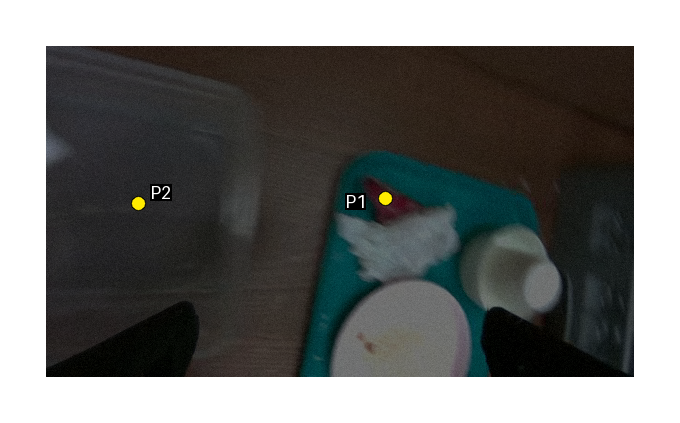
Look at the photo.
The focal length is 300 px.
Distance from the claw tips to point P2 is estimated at 0.259 m.
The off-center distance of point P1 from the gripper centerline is 0.049 m right.
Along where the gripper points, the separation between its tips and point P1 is 0.227 m.
